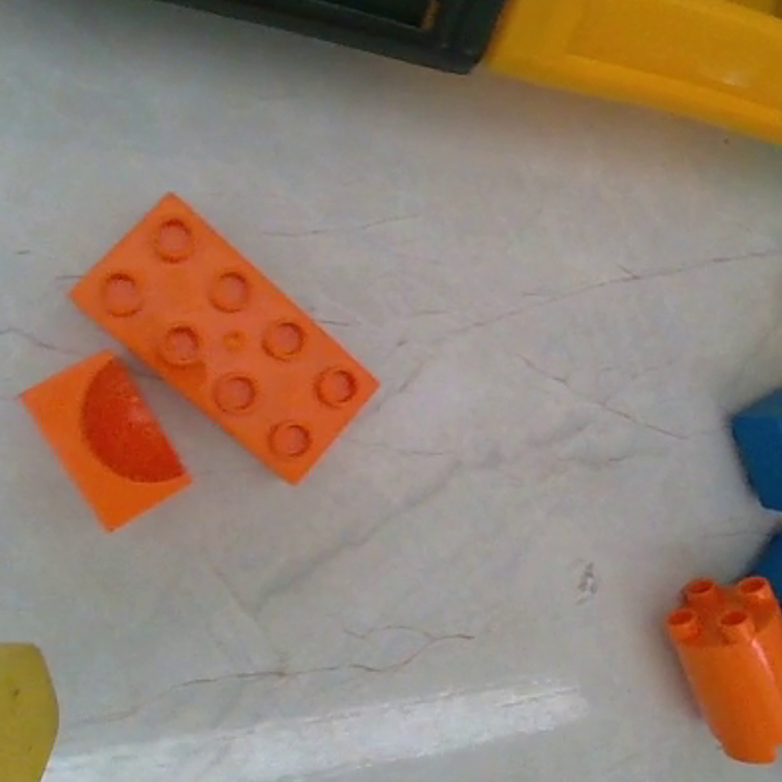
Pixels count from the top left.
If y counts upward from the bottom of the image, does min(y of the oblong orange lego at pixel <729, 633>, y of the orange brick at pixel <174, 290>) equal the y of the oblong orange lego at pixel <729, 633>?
Yes.
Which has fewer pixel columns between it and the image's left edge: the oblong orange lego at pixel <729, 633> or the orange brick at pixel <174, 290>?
The orange brick.
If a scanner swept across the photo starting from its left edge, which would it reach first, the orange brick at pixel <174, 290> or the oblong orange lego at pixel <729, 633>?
The orange brick.
